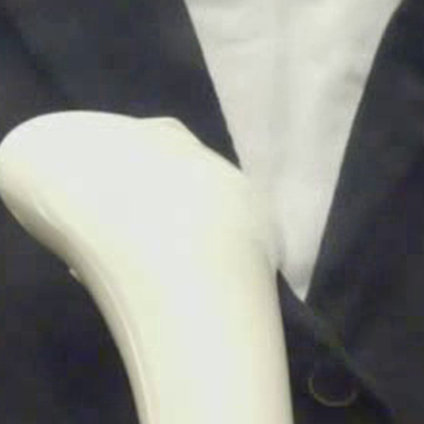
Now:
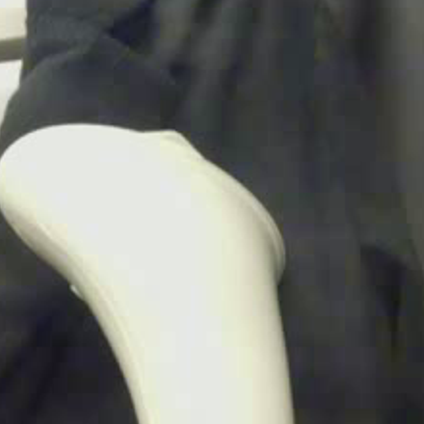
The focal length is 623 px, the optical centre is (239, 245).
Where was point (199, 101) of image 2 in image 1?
out of view
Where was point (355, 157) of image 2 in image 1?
out of view
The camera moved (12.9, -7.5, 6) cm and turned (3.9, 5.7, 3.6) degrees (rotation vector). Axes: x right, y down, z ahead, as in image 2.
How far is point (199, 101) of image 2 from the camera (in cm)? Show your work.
Same point in image 1: out of view, so can't triangulate
Estimated depth: about 22.2 cm
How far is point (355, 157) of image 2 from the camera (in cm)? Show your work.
Same point in image 1: out of view, so can't triangulate
Estimated depth: about 24.3 cm
